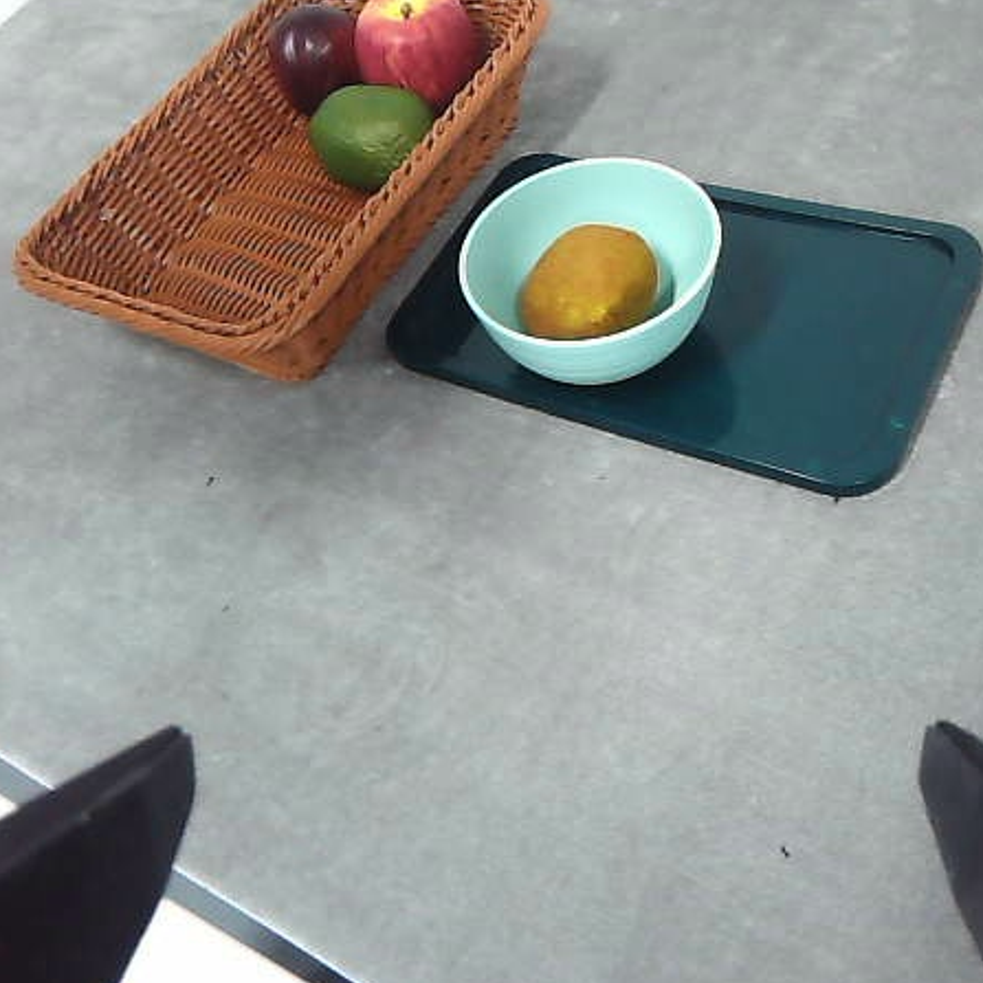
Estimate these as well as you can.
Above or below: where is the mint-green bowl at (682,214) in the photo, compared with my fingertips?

Above

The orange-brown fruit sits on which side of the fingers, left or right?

Right

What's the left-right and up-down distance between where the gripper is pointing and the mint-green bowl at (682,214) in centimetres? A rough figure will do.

Right: 6cm, then up: 4cm

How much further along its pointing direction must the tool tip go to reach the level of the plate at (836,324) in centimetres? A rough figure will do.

37cm

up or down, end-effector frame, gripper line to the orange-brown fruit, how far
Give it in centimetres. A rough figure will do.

Up: 1cm

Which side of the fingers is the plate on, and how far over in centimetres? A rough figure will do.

Right: 13cm

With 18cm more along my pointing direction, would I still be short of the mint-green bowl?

Yes

